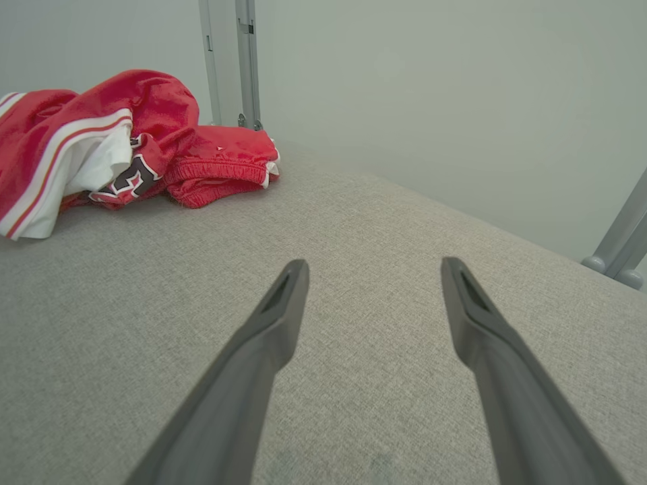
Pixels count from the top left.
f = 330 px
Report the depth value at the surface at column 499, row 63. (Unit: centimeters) 56.0 cm from the camera.
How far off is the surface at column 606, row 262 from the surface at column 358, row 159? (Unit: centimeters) About 58.6 cm.
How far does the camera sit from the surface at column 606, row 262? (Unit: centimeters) About 55.9 cm from the camera.
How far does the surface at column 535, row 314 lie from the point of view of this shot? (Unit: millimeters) Estimated at 247 mm.
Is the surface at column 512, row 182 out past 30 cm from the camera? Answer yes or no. yes
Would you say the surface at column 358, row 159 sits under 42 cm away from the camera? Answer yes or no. no
